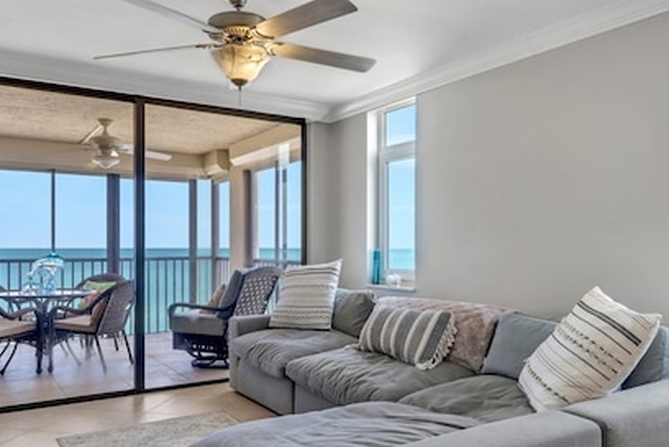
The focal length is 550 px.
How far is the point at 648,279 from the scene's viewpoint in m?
2.75

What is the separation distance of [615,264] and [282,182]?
3875 mm

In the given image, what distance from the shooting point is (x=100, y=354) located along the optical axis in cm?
538

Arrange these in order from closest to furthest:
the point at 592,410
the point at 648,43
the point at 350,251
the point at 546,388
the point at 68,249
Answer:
the point at 592,410, the point at 546,388, the point at 648,43, the point at 350,251, the point at 68,249

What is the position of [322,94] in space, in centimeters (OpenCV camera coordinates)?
(-10, -110, 484)

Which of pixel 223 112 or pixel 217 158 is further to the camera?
pixel 217 158

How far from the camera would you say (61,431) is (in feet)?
11.3

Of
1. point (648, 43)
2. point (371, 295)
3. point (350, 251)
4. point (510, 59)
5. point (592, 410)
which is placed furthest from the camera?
point (350, 251)

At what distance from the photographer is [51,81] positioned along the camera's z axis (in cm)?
407

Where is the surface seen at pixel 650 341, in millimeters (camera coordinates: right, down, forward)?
(1247, 468, 2116)

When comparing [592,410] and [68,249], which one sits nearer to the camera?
[592,410]

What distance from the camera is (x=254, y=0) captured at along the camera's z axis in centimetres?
292

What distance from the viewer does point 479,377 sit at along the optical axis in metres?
2.80

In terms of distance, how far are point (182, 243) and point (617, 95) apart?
5.41 meters

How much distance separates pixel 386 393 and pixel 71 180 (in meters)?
5.19

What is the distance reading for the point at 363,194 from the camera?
4952mm

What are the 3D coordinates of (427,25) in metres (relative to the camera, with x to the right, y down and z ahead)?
(0.53, -1.13, 3.25)

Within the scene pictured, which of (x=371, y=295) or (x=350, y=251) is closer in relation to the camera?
(x=371, y=295)

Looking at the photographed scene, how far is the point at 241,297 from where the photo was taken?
5.01 metres

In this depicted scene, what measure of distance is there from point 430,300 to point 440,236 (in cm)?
58

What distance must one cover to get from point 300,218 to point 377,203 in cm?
91

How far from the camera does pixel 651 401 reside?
196cm

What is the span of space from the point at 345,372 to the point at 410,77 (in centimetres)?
236
